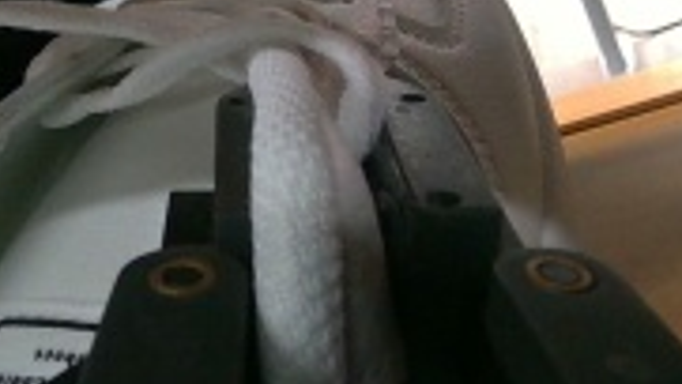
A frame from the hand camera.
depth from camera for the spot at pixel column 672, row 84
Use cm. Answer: 27.6 cm
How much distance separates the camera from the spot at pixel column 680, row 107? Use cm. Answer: 27.0 cm
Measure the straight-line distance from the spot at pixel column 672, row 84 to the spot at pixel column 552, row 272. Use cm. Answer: 22.1 cm
